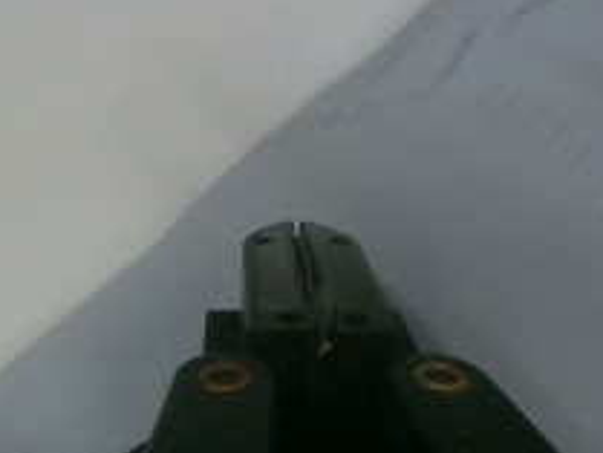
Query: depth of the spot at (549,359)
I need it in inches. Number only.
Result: 6.6
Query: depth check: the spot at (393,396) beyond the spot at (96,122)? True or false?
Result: false
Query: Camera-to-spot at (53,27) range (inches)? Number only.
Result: 8.6
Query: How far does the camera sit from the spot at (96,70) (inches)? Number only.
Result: 8.3
